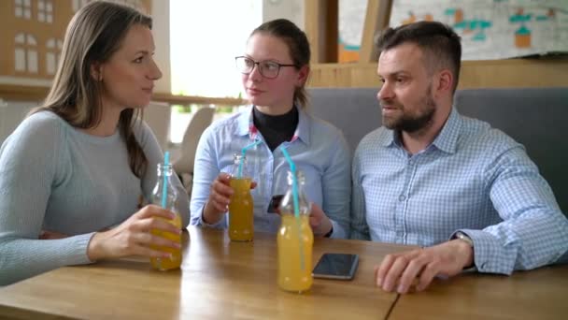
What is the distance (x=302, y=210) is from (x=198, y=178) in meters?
0.90

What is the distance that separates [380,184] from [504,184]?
42cm

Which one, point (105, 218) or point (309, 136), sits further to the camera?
point (309, 136)

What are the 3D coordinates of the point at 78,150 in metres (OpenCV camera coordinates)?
(-0.58, -0.03, 1.49)

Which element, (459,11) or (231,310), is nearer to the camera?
(231,310)

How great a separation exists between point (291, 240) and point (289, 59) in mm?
1054

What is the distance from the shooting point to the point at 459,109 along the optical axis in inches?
84.0

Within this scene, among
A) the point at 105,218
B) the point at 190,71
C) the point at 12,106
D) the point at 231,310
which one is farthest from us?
the point at 190,71

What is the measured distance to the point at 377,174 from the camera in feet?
5.90

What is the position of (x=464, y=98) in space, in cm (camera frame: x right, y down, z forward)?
(74, -25, 213)

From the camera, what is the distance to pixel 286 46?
75.9 inches

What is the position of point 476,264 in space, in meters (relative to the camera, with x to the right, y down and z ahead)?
(0.42, 0.23, 1.14)

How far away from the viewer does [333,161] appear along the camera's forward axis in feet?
6.21

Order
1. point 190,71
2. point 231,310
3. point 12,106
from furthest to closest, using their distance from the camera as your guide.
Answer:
point 190,71 → point 12,106 → point 231,310

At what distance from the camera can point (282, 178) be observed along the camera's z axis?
1.86 meters

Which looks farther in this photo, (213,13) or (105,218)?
(213,13)

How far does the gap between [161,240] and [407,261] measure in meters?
0.51

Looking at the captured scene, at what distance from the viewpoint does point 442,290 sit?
3.38 ft

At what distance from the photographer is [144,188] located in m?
1.72

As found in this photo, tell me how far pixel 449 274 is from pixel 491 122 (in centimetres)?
116

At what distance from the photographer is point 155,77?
1.64 m

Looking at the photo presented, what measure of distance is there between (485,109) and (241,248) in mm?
1258

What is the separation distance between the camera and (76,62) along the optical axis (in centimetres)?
156
